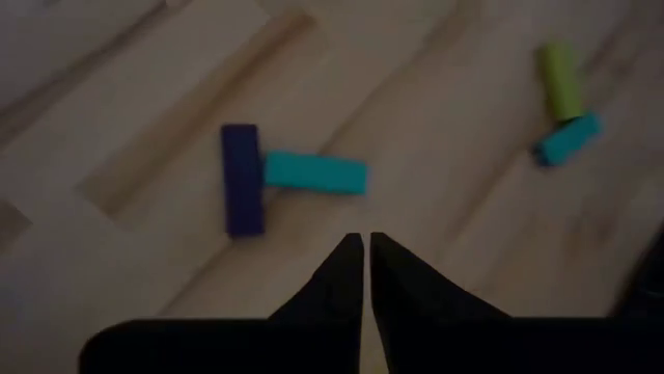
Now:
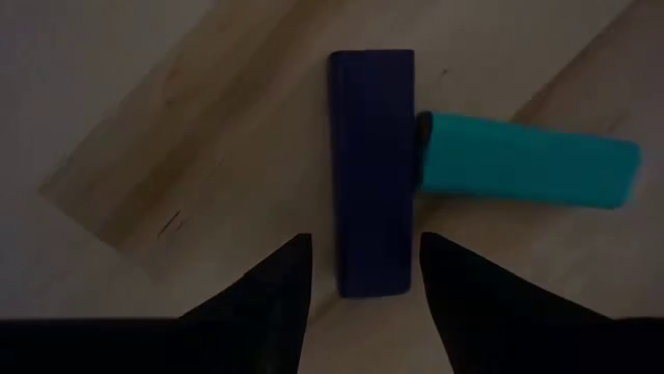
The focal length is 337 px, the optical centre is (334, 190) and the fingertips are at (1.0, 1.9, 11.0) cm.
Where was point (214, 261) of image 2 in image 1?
[160, 224]
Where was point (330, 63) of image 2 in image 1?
[222, 130]
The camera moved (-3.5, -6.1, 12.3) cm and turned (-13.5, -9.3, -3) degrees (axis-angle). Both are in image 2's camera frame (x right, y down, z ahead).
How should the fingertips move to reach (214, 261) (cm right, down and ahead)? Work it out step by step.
Same point in image 1: (160, 224)
Lens distortion: small
Without the rotation = (160, 224) rotated by (13.5, 9.3, 3) degrees = (224, 137)
Disparity in y = 137 - 261 = -124 px
Pixels from centre = 137 - 190 = -53 px
Depth = (focal length * move down - pixels from centre * move ahead) / disparity = (337 * (-6.1) - (-53) * 12.3) / (-124) = (-2055.7 - (-651.9)) / (-124) = -1403.8 / (-124) = 11.3 cm
Right of the camera = (x - centre x) * depth / focal length = (214 - 334) * 11.3 / 337 = -4.0 cm
Down from the camera = (y - centre y) * depth / focal length = (261 - 190) * 11.3 / 337 = 2.4 cm
Offset = (right, down, depth) - fingertips = (-4.0, 2.4, 11.3) - (1.0, 1.9, 11.0) = (-5.0, 0.5, 0.3) cm
Between the fingers? no
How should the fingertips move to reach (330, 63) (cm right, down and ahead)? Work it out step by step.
Same point in image 1: (222, 130)
Lens distortion: small
Without the rotation = (222, 130) rotated by (13.5, 9.3, 3) degrees = (280, 42)
Disparity in x = 280 - 330 = -50 px
Pixels from centre = 280 - 334 = -54 px
Depth = (focal length * move right - pixels from centre * move ahead) / disparity = (337 * (-3.5) - (-54) * 12.3) / (-50) = (-1179.5 - (-664.2)) / (-50) = -515.3 / (-50) = 10.3 cm
Right of the camera = (x - centre x) * depth / focal length = (330 - 334) * 10.3 / 337 = -0.1 cm
Down from the camera = (y - centre y) * depth / focal length = (63 - 190) * 10.3 / 337 = -3.9 cm
Offset = (right, down, depth) - fingertips = (-0.1, -3.9, 10.3) - (1.0, 1.9, 11.0) = (-1.1, -5.8, -0.7) cm
Between the fingers? no
